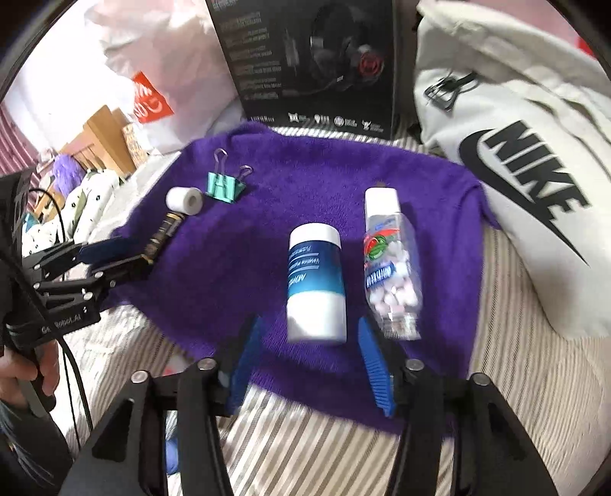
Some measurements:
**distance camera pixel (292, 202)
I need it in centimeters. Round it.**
21 centimeters

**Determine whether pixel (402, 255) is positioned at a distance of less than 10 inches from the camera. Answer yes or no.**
yes

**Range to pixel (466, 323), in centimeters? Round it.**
11 centimeters

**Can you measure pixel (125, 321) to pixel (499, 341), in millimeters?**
348 millimeters

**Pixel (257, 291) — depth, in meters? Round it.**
0.18 meters

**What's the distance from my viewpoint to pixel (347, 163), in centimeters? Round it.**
21 centimeters

